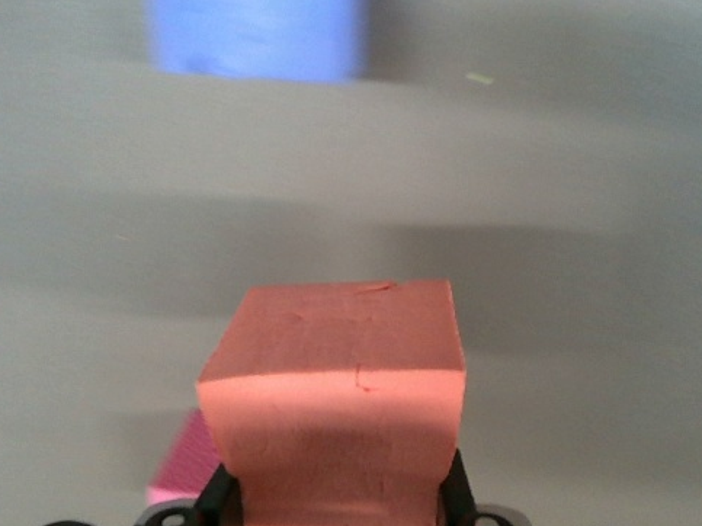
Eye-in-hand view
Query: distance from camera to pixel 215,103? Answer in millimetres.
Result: ~247 mm.
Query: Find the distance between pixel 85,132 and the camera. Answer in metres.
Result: ~0.26 m.
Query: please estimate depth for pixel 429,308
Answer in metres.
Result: ~0.16 m.
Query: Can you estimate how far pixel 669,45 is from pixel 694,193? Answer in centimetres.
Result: ~7 cm.
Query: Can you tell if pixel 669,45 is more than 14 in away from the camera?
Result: No.
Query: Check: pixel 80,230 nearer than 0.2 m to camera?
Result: No.
